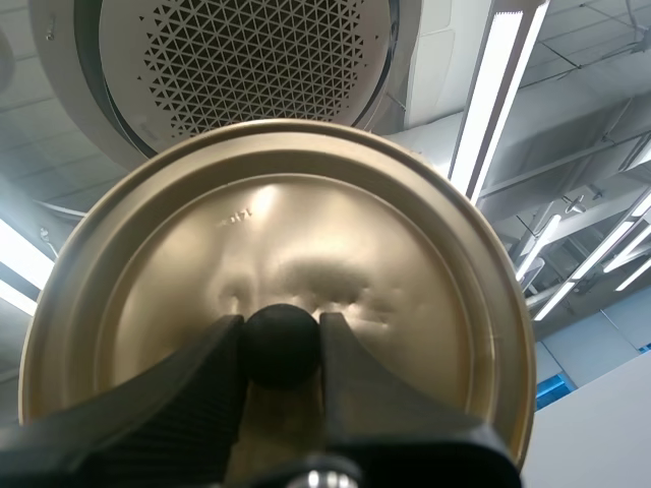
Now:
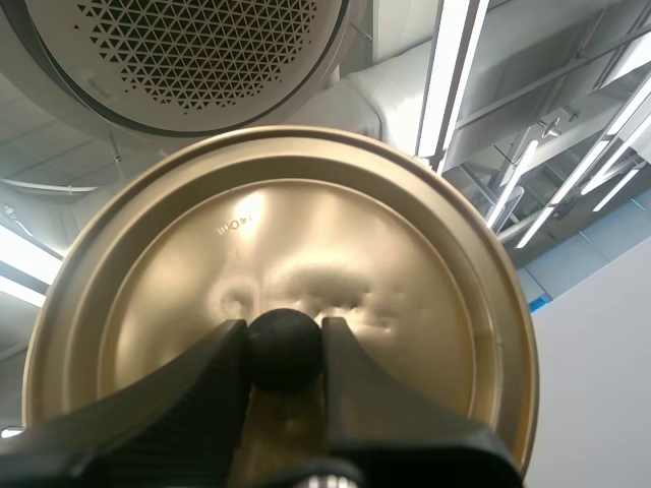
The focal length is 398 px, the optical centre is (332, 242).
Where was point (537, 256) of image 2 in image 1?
[556, 331]
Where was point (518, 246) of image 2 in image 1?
[536, 318]
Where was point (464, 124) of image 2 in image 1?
[488, 193]
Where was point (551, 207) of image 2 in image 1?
[572, 282]
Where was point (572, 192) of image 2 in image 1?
[594, 269]
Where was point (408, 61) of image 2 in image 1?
[438, 129]
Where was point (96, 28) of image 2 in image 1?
[156, 80]
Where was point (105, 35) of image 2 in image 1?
[163, 86]
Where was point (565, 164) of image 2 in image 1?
[587, 240]
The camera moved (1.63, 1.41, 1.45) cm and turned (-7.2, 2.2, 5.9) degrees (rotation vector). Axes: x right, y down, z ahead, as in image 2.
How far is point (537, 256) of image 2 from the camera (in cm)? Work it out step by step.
Match in image 1: (556, 331)
Lens distortion: small
With the camera's turn undone = (556, 331) rotated by (7.2, -2.2, -5.9) degrees = (538, 257)
Parallax in x = 538 − 537 = 1 px, too small to triangulate
Estimated depth ≈ 500.1 cm
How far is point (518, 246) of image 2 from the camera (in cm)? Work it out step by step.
Match in image 1: (536, 318)
Lens distortion: small
With the camera's turn undone = (536, 318) rotated by (7.2, -2.2, -5.9) degrees = (519, 246)
Parallax in x = 519 − 518 = 1 px, too small to triangulate
Estimated depth ≈ 501.9 cm
